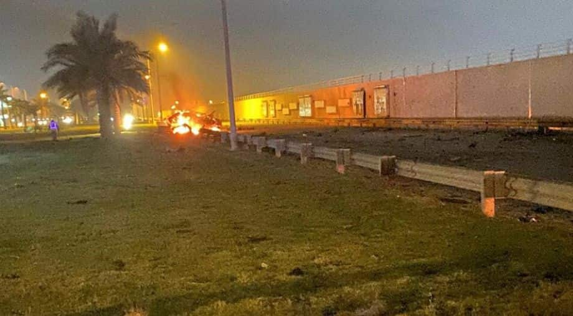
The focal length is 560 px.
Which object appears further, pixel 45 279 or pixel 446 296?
pixel 45 279

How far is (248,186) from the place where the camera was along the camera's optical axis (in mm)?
13766

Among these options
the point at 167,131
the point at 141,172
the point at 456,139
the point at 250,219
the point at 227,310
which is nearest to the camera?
the point at 227,310

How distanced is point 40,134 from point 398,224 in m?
58.8

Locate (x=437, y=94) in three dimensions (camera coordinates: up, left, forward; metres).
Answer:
(5.14, -12.27, 45.25)

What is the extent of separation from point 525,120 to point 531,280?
3021cm

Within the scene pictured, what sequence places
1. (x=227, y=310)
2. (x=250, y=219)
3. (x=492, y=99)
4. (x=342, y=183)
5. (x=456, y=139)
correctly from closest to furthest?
1. (x=227, y=310)
2. (x=250, y=219)
3. (x=342, y=183)
4. (x=456, y=139)
5. (x=492, y=99)

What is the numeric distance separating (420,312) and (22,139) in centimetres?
5171

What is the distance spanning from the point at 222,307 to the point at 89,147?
30.6m

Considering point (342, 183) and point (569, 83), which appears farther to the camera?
point (569, 83)

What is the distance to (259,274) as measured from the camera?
618cm

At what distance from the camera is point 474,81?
40.3 m

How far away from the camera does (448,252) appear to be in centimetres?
679

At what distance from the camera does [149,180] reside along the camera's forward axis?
15.6m

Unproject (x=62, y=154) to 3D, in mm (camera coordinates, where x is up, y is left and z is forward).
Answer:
(172, 11265, 28016)

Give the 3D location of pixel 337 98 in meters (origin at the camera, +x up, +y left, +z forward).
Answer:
(6.75, -5.83, 63.19)

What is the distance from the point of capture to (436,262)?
634 centimetres

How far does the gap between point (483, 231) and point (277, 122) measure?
70.7 m

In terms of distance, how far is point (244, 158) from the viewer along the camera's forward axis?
2127cm

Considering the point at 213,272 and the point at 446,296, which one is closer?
the point at 446,296

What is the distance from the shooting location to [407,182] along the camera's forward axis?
13.2 meters

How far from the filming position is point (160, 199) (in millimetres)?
12156

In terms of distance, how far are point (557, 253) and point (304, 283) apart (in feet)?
10.1
